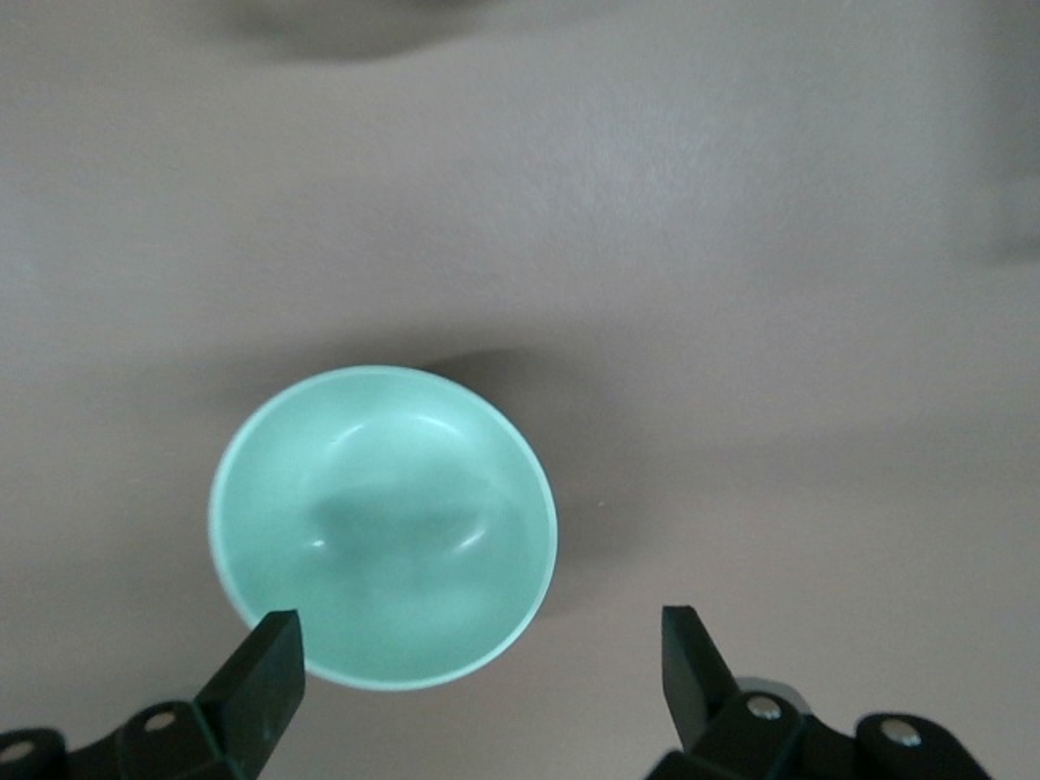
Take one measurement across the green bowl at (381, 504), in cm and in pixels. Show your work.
Real span ≈ 13.2 cm
Edges: (248, 421), (523, 631)
Span in the image = √((523 - 248)² + (631 - 421)²) = 346 px
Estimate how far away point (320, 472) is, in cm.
27.1
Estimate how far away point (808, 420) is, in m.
0.28
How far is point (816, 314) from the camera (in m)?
0.27
